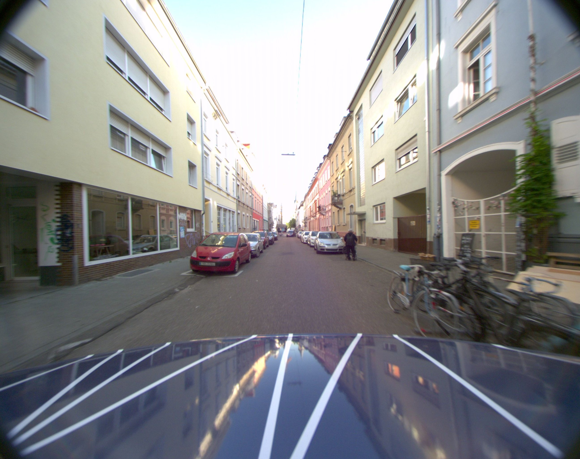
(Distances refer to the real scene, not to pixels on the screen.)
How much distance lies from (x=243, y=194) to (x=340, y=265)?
20.9 m

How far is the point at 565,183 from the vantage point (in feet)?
14.4

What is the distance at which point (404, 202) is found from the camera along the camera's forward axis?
11.7 meters

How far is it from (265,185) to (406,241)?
45.5 m

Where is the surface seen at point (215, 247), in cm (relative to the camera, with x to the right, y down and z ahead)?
(-340, 69, 910)

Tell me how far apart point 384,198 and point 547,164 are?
319 inches

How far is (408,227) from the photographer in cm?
1172

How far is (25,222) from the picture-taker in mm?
8100

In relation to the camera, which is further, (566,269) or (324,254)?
(324,254)

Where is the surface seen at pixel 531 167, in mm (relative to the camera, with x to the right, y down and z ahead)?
(5669, -1515, 4799)

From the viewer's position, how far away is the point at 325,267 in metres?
8.92

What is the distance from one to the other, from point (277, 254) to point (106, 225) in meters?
10.2

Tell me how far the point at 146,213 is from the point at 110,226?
208 cm

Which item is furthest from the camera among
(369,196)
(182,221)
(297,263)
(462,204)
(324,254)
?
(369,196)

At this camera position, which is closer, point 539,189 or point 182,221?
point 539,189

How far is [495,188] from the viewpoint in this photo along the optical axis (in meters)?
7.83

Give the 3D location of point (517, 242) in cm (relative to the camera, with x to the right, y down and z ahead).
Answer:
(607, 28, 547)

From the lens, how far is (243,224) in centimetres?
2628

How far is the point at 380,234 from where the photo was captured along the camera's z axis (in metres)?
13.5

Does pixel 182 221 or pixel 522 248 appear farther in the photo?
pixel 182 221

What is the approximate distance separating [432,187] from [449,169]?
1.05m

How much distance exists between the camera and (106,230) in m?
11.8

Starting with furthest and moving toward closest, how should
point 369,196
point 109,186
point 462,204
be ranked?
point 369,196 → point 462,204 → point 109,186
